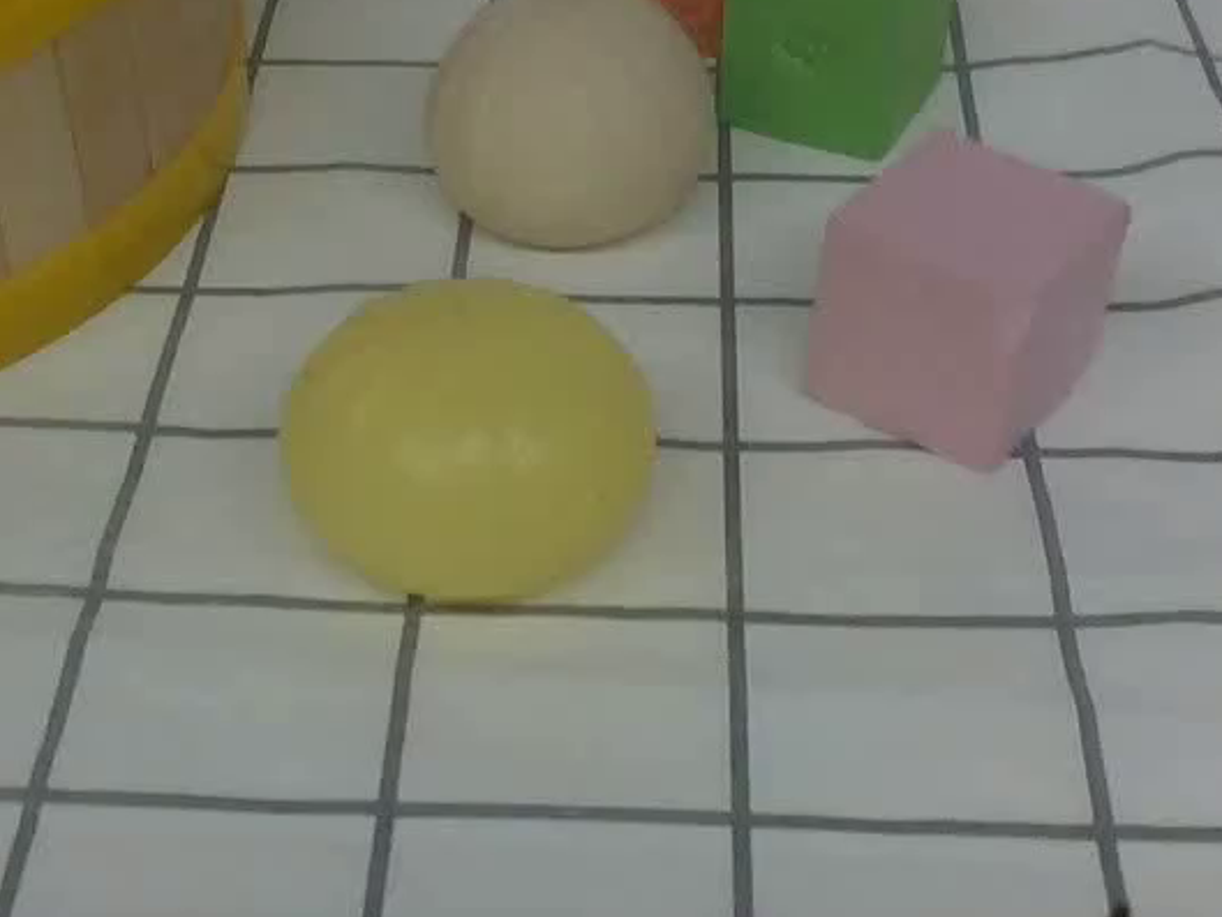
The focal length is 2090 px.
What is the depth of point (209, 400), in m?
0.344
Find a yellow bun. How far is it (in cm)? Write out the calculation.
Location: (470, 442)
Edges: (278, 442), (654, 442)
Span in pixels = 654 − 278 = 376 px
True span ≈ 5.4 cm
Depth = focal length × true span / span in pixels = 2090 × 5.4 / 376 = 30.0 cm
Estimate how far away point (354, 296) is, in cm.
36.5
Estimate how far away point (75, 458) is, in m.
0.335
